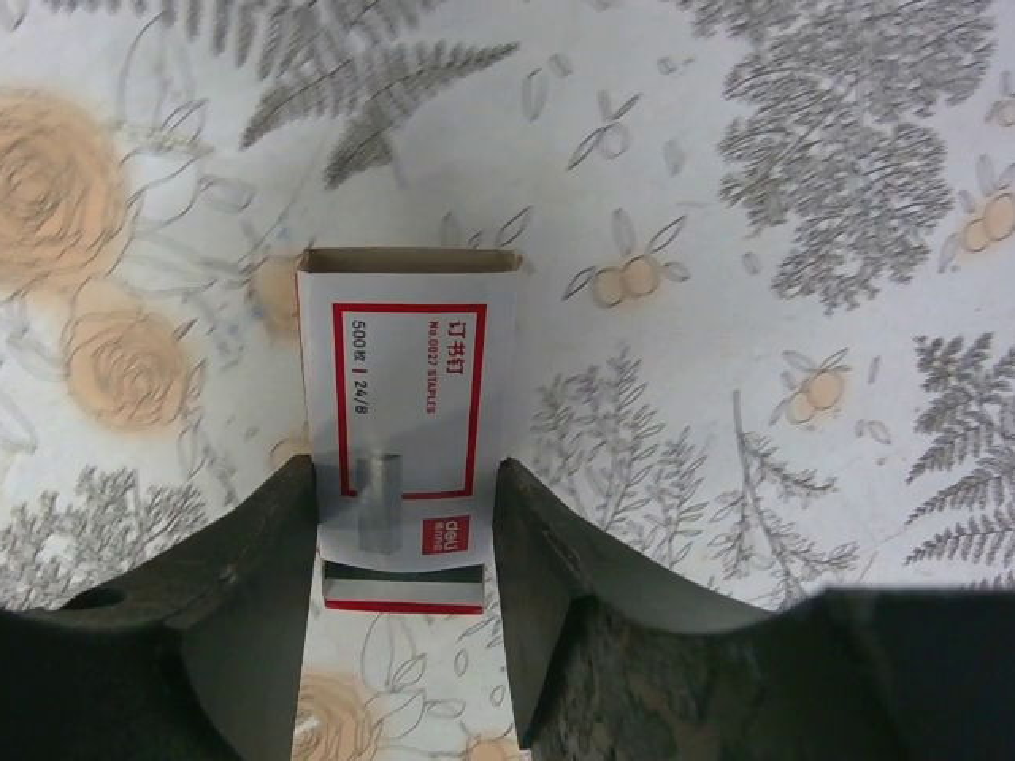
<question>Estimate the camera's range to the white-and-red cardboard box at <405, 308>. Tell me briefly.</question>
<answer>5 in, roughly.</answer>
